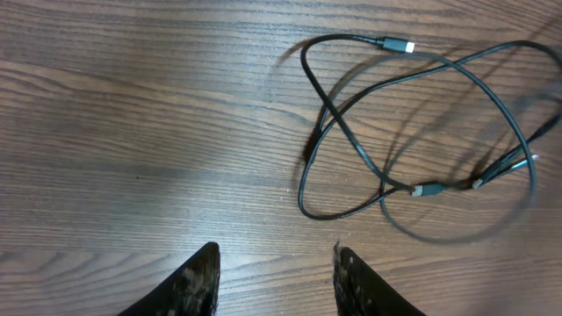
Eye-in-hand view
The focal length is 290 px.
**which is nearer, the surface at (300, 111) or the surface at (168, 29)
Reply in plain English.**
The surface at (168, 29) sits closer.

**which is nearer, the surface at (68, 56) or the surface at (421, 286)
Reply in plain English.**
The surface at (68, 56) sits closer.

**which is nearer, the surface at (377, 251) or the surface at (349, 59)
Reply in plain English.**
The surface at (349, 59) sits closer.

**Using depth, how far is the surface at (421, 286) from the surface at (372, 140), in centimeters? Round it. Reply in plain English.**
Somewhere around 24 cm.

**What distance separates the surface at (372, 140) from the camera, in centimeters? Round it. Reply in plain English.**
Close to 30 cm.

